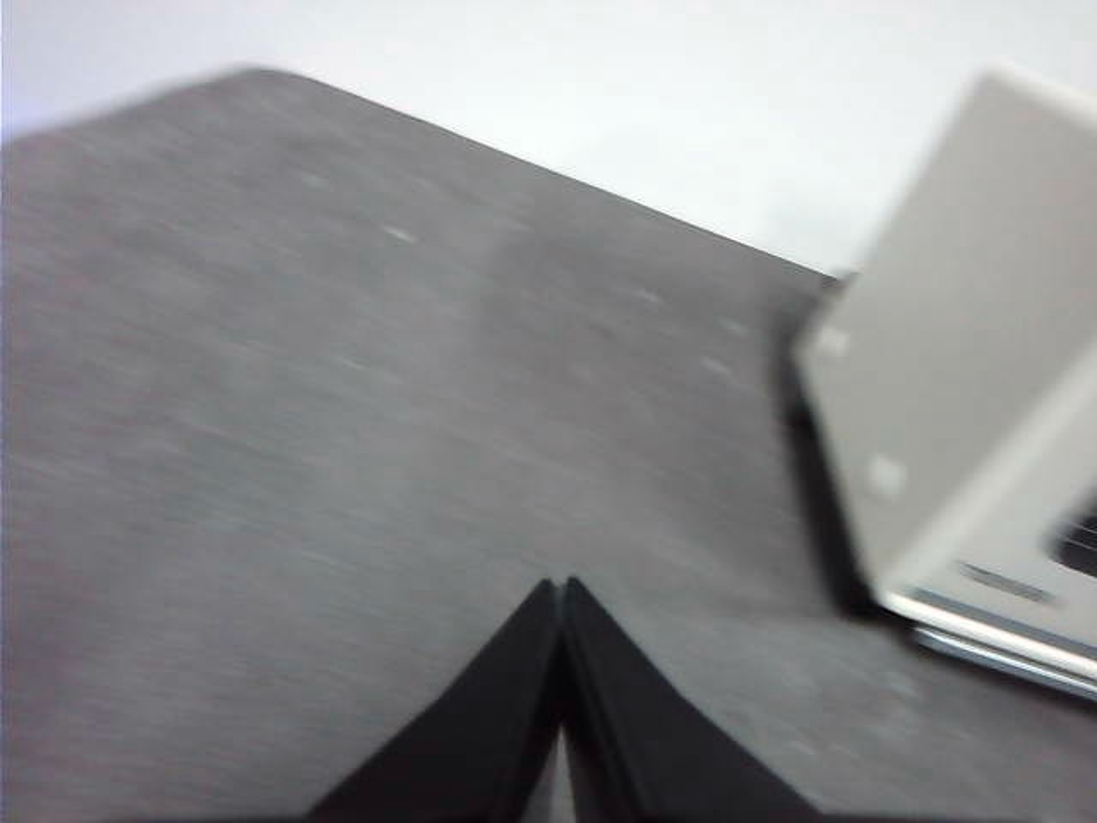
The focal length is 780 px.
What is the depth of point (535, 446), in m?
0.36
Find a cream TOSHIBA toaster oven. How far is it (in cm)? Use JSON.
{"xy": [947, 367], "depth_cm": 30.4}
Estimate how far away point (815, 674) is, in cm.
30.0
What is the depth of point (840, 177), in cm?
66.7
